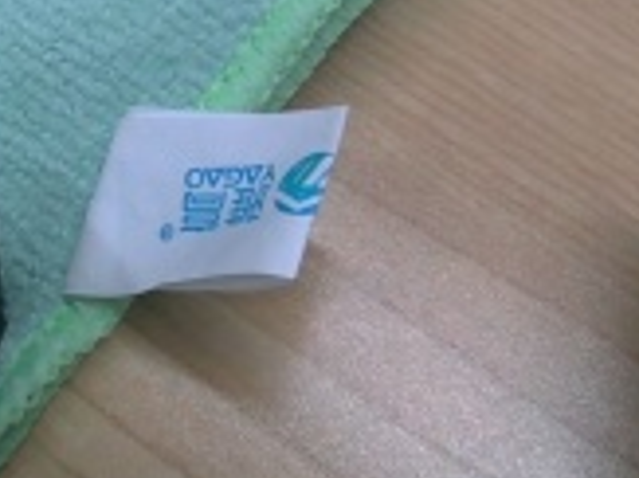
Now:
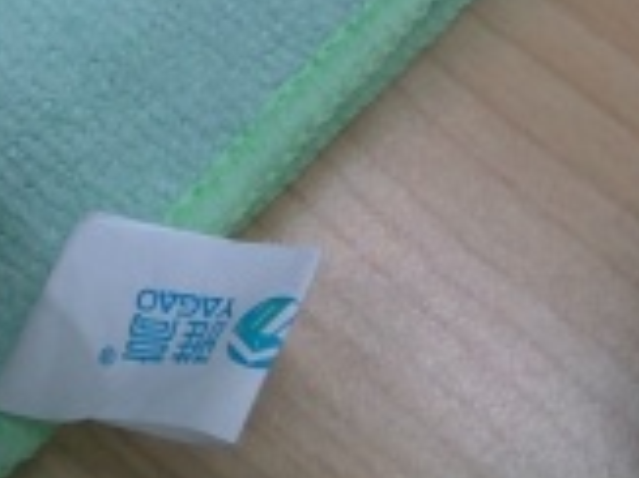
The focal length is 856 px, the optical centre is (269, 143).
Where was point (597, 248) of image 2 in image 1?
out of view
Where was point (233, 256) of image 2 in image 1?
moved
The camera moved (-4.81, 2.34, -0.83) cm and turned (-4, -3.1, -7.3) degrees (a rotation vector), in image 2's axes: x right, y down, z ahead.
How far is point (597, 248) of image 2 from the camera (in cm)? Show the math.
Match in image 1: out of view, so can't triangulate
Depth ≈ 10.1 cm
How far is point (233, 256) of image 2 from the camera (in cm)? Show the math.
Match in image 1: it moved, so can't triangulate
Depth ≈ 9.3 cm
